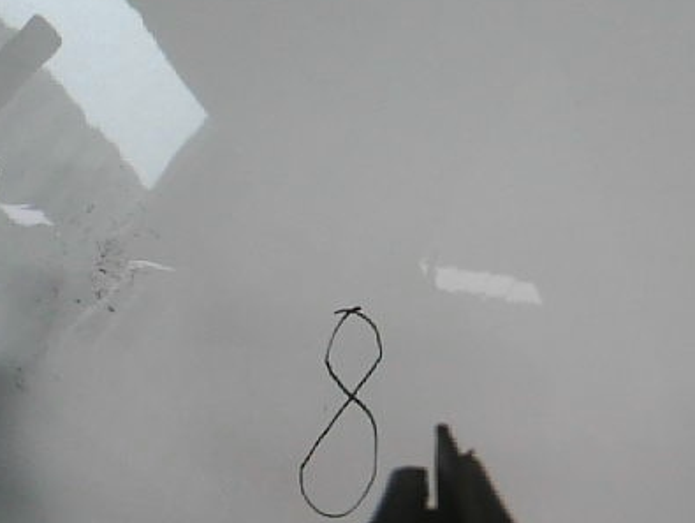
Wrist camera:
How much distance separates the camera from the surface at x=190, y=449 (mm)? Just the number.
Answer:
563
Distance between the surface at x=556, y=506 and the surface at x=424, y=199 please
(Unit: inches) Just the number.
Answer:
6.9
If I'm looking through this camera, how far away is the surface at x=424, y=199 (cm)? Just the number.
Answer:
47.0
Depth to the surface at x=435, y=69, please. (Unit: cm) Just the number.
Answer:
47.6
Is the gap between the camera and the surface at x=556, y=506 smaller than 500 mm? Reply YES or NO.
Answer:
YES
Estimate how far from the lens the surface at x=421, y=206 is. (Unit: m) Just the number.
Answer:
0.471
